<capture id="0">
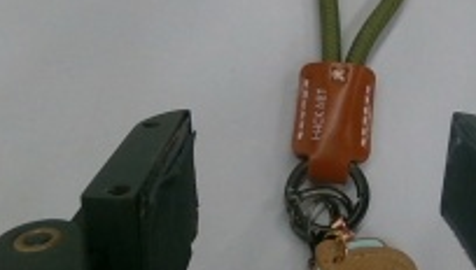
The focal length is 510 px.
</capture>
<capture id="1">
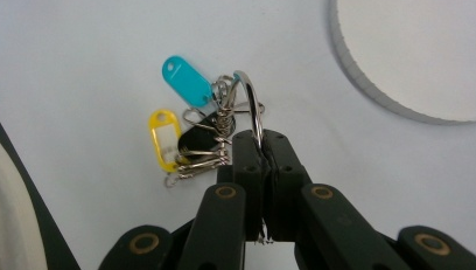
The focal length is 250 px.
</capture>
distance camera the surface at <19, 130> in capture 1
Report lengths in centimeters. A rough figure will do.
From the look of it, the surface at <19, 130> in capture 1 is 20 cm from the camera.

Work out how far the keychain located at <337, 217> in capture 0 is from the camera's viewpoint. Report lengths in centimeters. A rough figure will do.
The keychain located at <337, 217> in capture 0 is at a depth of 16 cm.

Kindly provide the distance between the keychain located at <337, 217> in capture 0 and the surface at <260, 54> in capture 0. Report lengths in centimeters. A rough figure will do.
The direct distance between the keychain located at <337, 217> in capture 0 and the surface at <260, 54> in capture 0 works out to 6 cm.

